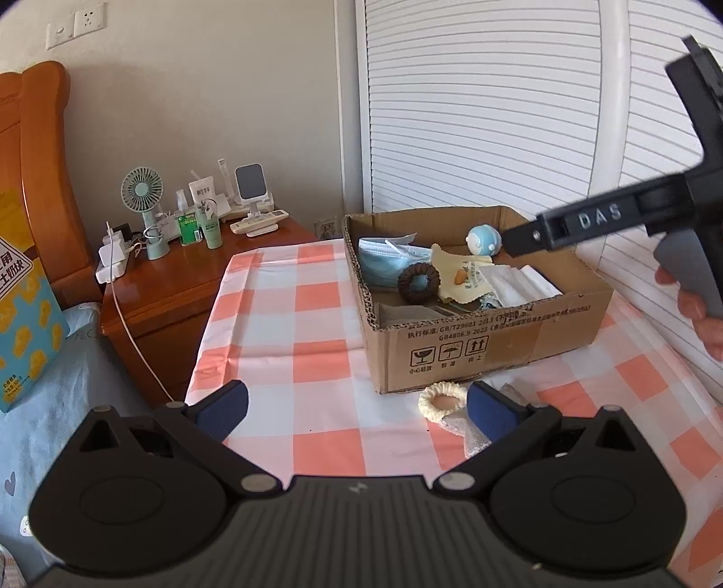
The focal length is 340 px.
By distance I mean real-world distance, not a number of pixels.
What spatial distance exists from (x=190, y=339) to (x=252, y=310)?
28.6 centimetres

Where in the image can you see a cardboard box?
[492, 343]

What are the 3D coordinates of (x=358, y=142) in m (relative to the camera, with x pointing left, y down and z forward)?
(-0.003, -0.525, 1.010)

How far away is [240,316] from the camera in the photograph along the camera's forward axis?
390 millimetres

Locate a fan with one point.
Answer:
(142, 199)

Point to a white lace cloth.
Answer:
(470, 434)

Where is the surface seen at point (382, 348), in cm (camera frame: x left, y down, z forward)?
(-1.9, 3.4, 25.2)

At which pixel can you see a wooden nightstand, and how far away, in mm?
(180, 289), 560 mm

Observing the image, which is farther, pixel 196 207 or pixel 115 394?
pixel 196 207

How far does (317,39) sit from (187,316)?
867 millimetres

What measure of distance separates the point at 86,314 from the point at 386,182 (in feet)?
2.92

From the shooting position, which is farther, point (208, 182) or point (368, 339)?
point (208, 182)

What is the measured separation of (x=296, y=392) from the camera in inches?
11.74

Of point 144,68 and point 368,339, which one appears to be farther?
point 144,68

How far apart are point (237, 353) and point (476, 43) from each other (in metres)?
0.73

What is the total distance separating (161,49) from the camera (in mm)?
573

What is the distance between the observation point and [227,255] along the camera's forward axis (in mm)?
652

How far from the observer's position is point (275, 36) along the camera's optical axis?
71.6 cm

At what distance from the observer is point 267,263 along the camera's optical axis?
0.49 m

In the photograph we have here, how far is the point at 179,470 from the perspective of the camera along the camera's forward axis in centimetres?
5.9

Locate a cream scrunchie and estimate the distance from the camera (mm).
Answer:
(442, 402), 274 mm

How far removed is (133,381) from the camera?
57.0cm

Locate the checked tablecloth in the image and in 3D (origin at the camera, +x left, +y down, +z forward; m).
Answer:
(280, 316), at (0.090, 0.015, 0.388)
